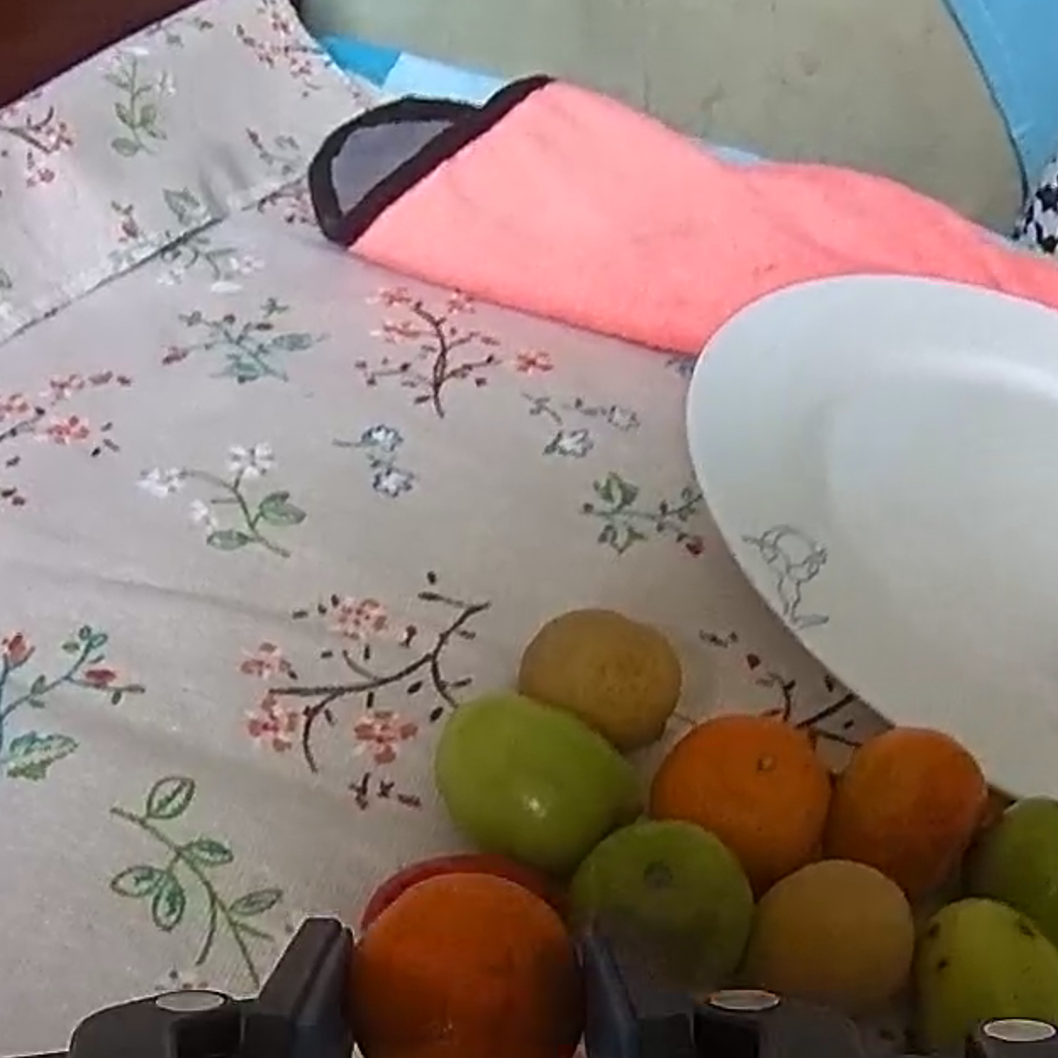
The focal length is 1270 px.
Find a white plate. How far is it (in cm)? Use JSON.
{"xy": [943, 477], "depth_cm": 30.6}
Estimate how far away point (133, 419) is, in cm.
29.3
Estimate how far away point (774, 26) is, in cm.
43.7
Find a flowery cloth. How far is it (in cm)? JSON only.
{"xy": [11, 623], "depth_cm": 24.3}
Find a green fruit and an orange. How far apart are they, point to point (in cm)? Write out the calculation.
Green fruit: at (538, 790), depth ≈ 20.6 cm
Orange: at (745, 775), depth ≈ 20.9 cm
Difference in the image plane ≈ 3.5 cm
Depth difference = 20.9 − 20.6 = 0.3 cm
Distance = √(difference in the image plane² + depth difference²) = √(3.5² + 0.3²) = 3.5 cm
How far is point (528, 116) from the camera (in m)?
0.36
